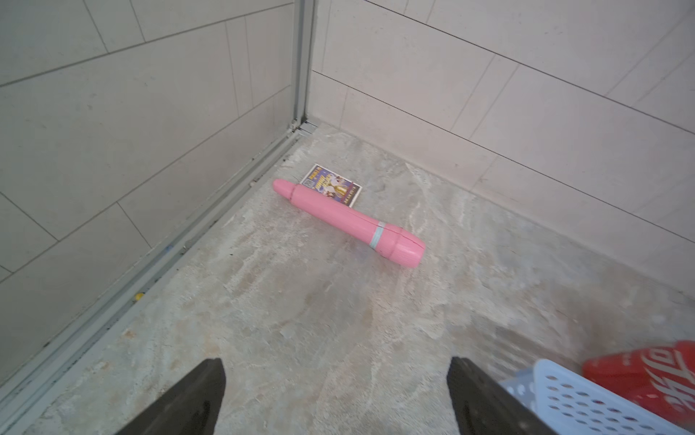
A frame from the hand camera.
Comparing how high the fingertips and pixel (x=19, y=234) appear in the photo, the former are lower.
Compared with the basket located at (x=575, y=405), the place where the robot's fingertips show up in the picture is higher.
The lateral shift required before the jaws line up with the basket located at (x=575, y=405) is 0.233 m right.
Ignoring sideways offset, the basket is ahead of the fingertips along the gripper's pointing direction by 0.075 m.
